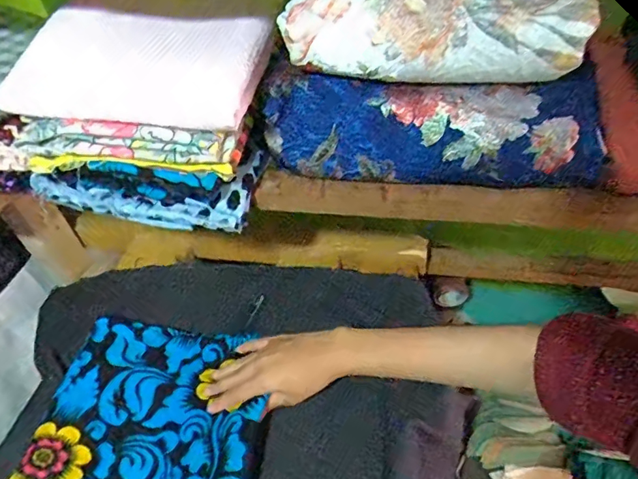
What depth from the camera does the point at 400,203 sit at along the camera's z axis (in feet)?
1.447

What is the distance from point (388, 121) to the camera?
1.342 feet

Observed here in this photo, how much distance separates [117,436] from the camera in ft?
1.683

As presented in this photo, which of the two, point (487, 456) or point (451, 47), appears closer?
point (451, 47)

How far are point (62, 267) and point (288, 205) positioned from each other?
468 mm

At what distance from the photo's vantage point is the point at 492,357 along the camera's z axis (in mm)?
447

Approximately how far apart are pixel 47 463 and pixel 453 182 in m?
0.483

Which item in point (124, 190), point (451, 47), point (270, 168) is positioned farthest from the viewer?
point (270, 168)

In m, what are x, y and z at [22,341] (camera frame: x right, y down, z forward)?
(-0.457, 0.157, 0.743)

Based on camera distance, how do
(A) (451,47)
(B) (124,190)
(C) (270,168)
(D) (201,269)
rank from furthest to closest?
(D) (201,269) → (C) (270,168) → (B) (124,190) → (A) (451,47)

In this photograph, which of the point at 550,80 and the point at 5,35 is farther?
the point at 5,35

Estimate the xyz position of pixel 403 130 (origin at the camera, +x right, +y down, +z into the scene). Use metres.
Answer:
(0.072, -0.093, 0.411)

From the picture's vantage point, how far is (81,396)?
20.73 inches

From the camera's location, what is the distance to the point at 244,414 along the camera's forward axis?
49.6cm

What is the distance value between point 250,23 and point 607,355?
0.413 meters

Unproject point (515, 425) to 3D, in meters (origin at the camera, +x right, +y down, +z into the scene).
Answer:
(0.284, 0.268, 0.697)

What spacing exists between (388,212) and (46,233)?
1.817 feet

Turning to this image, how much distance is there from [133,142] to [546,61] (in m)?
0.337

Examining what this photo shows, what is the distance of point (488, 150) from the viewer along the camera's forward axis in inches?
15.77

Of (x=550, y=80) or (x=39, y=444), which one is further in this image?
(x=39, y=444)

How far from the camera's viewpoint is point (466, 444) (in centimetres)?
71.2

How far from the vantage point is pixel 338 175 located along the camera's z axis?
451 millimetres

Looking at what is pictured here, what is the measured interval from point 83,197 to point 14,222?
0.328m
